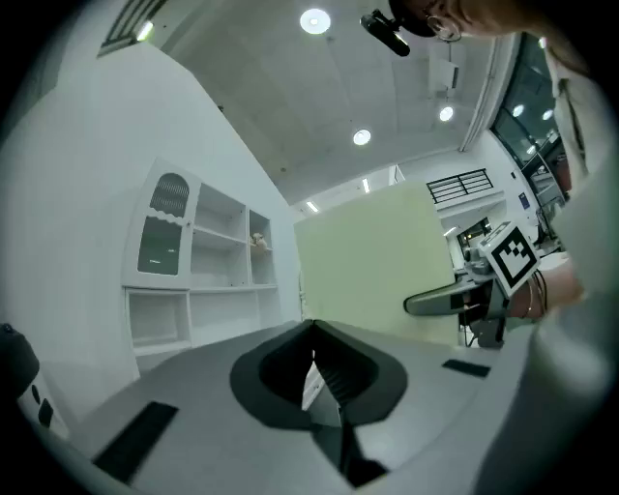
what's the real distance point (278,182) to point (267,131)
About 2.02 m.
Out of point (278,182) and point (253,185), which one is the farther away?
Point (278,182).
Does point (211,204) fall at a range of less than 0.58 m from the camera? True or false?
False.
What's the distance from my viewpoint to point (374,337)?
About 0.08 m.
